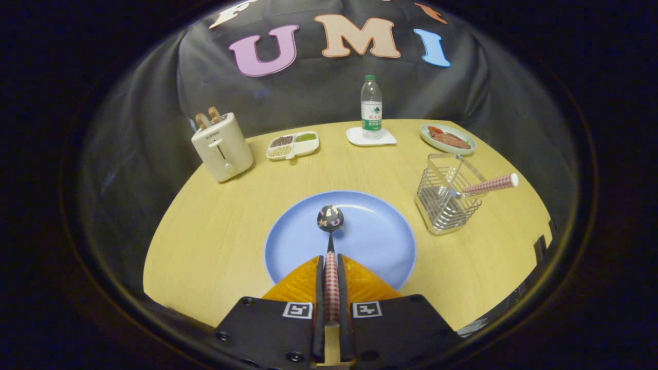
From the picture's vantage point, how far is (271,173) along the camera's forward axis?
1.292ft

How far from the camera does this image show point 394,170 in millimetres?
359

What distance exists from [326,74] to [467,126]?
0.81 metres

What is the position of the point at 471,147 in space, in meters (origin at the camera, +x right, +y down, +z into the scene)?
(0.442, -0.163, 0.382)

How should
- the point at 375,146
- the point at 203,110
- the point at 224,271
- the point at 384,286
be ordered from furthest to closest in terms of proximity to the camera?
the point at 203,110
the point at 375,146
the point at 224,271
the point at 384,286

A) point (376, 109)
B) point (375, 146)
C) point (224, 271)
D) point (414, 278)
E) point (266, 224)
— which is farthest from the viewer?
point (375, 146)

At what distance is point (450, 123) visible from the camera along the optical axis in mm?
607

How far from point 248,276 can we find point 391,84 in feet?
2.76

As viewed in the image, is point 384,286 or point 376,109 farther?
point 376,109

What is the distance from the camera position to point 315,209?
0.28 m

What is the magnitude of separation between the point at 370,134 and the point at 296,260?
426mm

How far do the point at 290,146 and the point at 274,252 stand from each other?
357 millimetres

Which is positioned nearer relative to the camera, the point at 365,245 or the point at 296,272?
the point at 296,272

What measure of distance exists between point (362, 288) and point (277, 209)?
24.6cm

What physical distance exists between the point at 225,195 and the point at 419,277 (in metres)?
0.43

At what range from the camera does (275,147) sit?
0.47m

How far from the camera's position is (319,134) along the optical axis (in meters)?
0.56

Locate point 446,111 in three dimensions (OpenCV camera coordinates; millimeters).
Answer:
(578, -465, 609)

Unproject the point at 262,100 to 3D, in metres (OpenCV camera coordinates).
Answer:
(-0.298, -0.443, 0.571)

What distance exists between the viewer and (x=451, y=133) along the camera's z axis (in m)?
0.42

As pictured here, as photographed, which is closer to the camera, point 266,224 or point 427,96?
point 266,224

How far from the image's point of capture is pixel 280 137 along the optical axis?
1.740 ft

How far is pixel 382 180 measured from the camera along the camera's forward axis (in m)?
0.34
